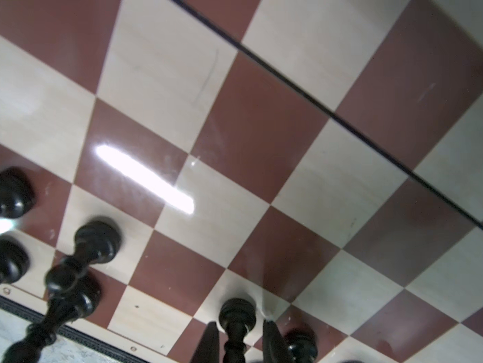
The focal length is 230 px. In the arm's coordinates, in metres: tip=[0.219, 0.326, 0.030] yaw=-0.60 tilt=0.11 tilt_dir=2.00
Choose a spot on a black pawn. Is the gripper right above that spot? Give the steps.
Black pawn: pixel (238, 311)
Where the gripper would land: (236, 334)
Error right in the image ~ 0.001 m
Error up in the image ~ 0.008 m
Image right, in the arm's axes = (cos(yaw), sin(yaw)) = (cos(-0.60), sin(-0.60)) = (0.825, -0.565)
Image up, in the arm's axes = (-sin(yaw), cos(yaw)) = (0.565, 0.825)
Move = error right * image right + error up * image up = 0.001 * (0.825, -0.565) + 0.008 * (0.565, 0.825) = (0.005, 0.006) m
Target = tip + move = (0.219, 0.326) + (0.005, 0.006) = (0.224, 0.332) m
Distance to move = sqrt(0.005**2 + 0.006**2) = 0.008 m
Lined up (within 0.02 m)? 0.008 < 0.02, so yes
